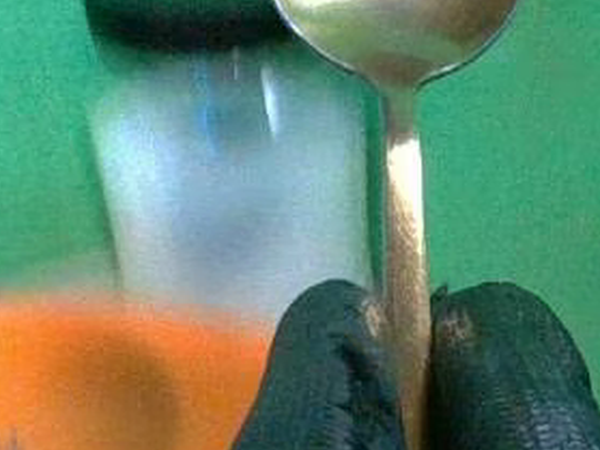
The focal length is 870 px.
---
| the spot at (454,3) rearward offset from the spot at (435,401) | 3.7 centimeters |
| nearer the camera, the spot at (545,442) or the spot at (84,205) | The spot at (545,442) |
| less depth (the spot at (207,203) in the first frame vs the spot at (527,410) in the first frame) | The spot at (527,410) in the first frame |
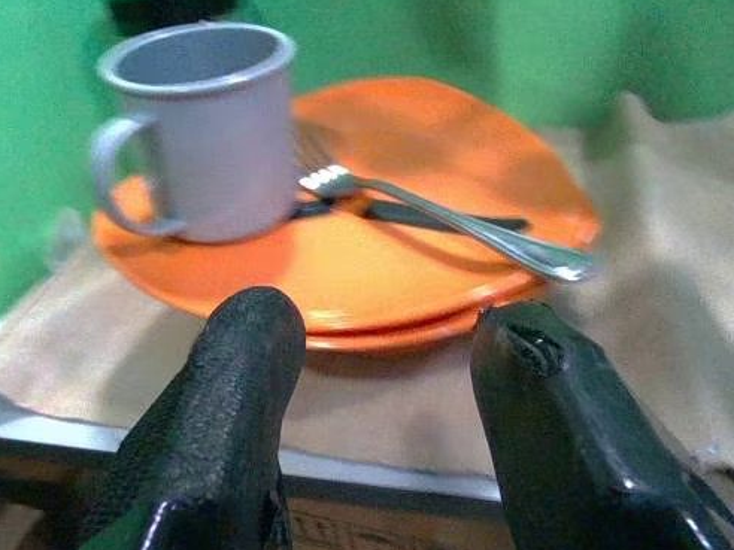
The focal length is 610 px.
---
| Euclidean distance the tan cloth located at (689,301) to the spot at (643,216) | 5.8 centimeters |
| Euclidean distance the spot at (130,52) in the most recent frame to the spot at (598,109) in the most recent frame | 33.9 centimeters |
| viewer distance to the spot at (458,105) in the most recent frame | 35.5 centimeters |
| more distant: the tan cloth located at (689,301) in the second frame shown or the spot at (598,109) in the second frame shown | The spot at (598,109) in the second frame shown |
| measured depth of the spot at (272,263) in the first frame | 32.0 centimeters |
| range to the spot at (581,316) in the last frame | 29.4 centimeters |
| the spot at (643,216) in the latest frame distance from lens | 32.3 centimeters |
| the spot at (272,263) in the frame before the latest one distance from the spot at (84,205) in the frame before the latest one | 11.4 centimeters |
